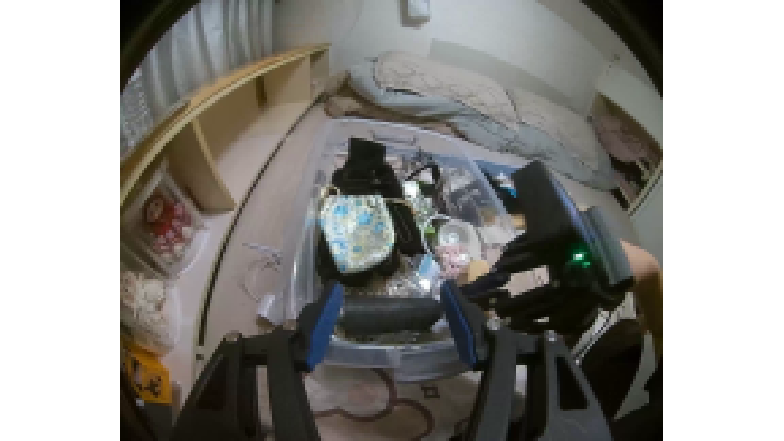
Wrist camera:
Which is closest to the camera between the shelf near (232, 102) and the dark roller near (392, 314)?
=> dark roller
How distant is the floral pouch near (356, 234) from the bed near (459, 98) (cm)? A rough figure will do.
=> 80
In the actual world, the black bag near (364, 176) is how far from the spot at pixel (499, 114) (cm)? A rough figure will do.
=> 80
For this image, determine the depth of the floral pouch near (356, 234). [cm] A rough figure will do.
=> 25
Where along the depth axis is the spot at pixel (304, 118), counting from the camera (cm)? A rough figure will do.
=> 74
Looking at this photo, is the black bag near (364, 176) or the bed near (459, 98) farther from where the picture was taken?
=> bed
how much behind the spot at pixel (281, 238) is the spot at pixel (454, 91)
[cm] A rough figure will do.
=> 31
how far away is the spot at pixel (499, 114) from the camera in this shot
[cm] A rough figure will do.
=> 73
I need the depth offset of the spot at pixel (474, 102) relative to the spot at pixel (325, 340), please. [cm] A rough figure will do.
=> 63
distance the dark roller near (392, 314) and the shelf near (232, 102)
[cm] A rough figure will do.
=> 90
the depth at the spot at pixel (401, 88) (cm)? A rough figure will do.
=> 68
